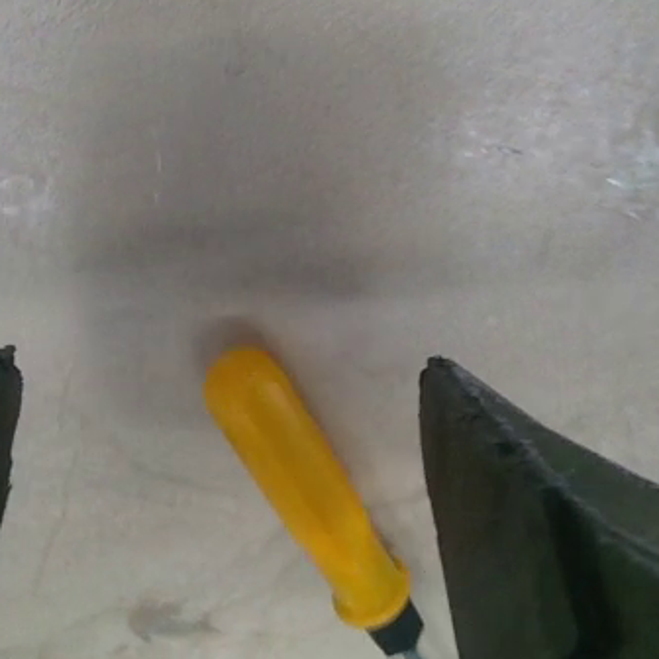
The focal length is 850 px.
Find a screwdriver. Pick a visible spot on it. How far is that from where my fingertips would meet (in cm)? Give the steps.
Where the fingertips would meet: pixel (220, 372), depth: about 14.8 cm
Screwdriver: pixel (255, 406), depth: about 17.1 cm
Ahead = object depth - fingertip depth = 17.1 - 14.8 = 2.3 cm
Right of the fingertips: about 0.6 cm
Down from the fingertips: about 1.1 cm
Straight-line distance = sqrt(ahead^2 + right^2 + down^2) = sqrt(2.3^2 + 0.6^2 + 1.1^2) = 2.6 cm
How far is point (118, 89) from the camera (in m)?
0.151
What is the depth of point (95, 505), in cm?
19.7
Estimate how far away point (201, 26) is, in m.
0.146
